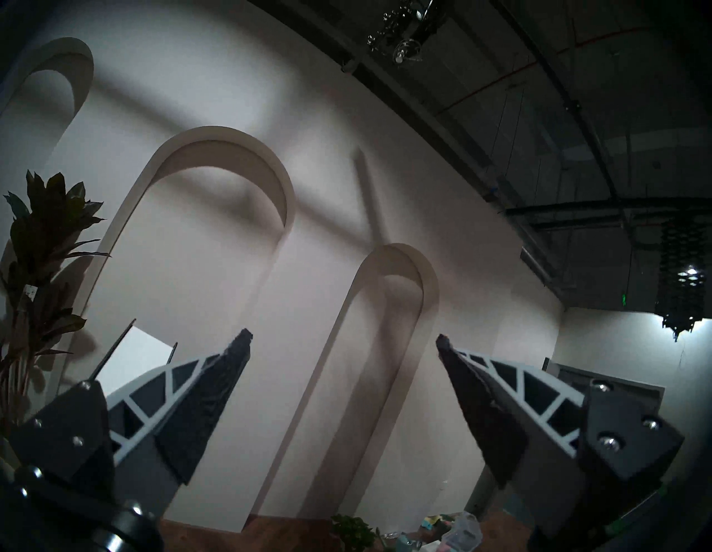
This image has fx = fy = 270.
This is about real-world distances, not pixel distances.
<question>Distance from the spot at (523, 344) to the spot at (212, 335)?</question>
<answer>The Euclidean distance from the spot at (212, 335) to the spot at (523, 344) measures 10.9 ft.</answer>
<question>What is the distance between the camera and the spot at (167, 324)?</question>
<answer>The estimated depth of the spot at (167, 324) from the camera is 4.6 ft.</answer>
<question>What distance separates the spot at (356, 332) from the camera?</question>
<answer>The spot at (356, 332) has a depth from the camera of 6.4 ft.</answer>
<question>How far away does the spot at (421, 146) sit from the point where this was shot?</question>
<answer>The depth of the spot at (421, 146) is 6.5 ft.</answer>
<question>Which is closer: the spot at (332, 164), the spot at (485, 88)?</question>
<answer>Weighing the spot at (332, 164) against the spot at (485, 88) for camera distance, the nearer is the spot at (332, 164).</answer>
